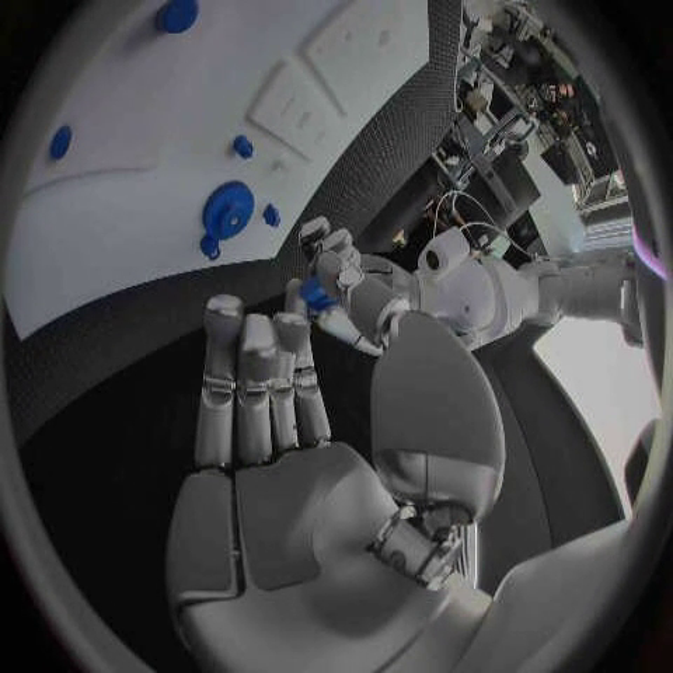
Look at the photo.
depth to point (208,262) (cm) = 21.5
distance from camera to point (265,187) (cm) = 19.7
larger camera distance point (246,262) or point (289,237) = point (289,237)
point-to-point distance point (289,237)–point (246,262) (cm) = 9.4
